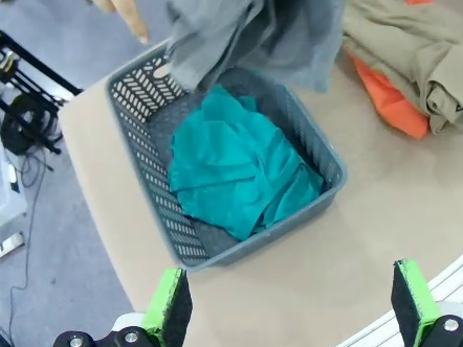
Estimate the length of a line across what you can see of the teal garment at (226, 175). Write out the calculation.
Actual size ≈ 18.4 cm
Edges: (184, 212), (280, 129)
Size in the image = √((280 − 184)² + (212 − 129)²) = 127 px
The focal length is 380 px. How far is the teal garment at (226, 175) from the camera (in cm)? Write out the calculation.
Distance = focal length × actual size / size in the image = 380 × 18.4 / 127 = 55.1 cm
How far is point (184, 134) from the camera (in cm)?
53.1
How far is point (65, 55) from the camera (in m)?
1.810
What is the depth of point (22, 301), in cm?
136.3
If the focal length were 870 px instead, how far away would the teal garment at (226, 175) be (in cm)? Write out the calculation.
Distance = focal length × actual size / size in the image = 870 × 18.4 / 127 = 126.0 cm
